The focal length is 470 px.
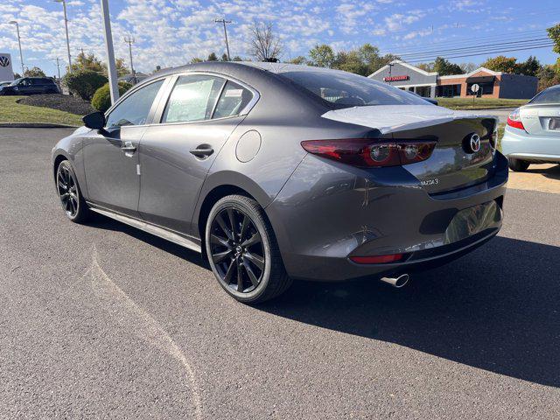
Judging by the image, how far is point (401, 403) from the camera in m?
2.22

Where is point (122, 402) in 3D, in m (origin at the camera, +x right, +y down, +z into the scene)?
(-0.75, 0.92, 2.25)

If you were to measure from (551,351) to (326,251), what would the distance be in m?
1.36

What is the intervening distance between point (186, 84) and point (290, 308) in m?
1.96

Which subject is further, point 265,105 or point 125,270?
point 125,270

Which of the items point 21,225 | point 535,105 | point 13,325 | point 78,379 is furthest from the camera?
point 535,105

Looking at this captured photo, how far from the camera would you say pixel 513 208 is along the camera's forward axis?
569cm

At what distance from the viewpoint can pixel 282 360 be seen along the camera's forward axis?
8.52 feet

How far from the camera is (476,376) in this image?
242cm

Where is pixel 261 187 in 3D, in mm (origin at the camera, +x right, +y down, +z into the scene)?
(-115, -137, 2879)

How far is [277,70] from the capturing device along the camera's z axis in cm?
344

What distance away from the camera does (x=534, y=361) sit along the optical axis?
2.52 metres

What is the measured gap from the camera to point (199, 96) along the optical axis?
3645 mm

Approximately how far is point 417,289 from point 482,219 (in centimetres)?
76

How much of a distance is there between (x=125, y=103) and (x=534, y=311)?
3.84 metres

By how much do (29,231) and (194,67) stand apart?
276 centimetres

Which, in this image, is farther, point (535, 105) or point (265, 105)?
point (535, 105)

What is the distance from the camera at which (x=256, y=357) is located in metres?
2.63

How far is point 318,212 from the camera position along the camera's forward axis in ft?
8.69

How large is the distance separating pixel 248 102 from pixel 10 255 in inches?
108

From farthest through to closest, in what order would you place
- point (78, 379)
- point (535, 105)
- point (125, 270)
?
point (535, 105) → point (125, 270) → point (78, 379)

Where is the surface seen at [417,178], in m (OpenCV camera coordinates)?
(0.75, -0.17, 2.57)
